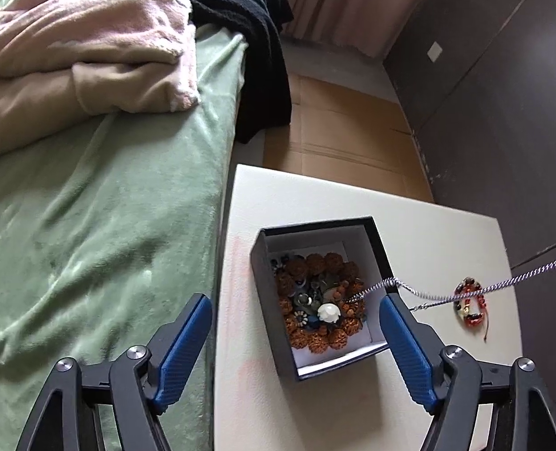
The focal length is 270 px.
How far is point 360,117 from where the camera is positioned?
3.553 ft

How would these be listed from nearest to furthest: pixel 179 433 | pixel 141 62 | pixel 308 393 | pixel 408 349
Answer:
1. pixel 408 349
2. pixel 179 433
3. pixel 308 393
4. pixel 141 62

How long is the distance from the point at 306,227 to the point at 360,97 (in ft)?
3.869

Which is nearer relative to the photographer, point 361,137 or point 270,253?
point 270,253

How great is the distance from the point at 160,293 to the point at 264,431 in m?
0.148

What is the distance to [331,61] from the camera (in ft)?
4.119

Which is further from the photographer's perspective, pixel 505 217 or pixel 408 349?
pixel 505 217

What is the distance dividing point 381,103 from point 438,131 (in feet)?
1.156

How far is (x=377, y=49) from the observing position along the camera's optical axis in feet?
4.092

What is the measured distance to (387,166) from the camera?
98.1 centimetres

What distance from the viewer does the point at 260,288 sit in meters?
0.225

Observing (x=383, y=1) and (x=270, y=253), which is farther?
(x=383, y=1)

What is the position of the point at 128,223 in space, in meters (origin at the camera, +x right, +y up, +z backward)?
(-0.141, 0.002, -0.231)

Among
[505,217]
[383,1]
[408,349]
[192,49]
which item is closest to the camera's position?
[408,349]

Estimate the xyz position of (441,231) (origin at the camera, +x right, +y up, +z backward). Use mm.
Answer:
(219, -8, -322)

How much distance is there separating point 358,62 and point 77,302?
5.408 ft

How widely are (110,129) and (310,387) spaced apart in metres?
0.344

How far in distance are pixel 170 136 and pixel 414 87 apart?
1269 mm

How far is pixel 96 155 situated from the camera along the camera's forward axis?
249 millimetres

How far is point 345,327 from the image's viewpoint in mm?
217

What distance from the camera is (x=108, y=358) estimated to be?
17.7cm

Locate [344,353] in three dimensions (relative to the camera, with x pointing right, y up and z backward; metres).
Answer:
(0.060, -0.116, -0.225)

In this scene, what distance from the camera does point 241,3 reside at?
0.430m
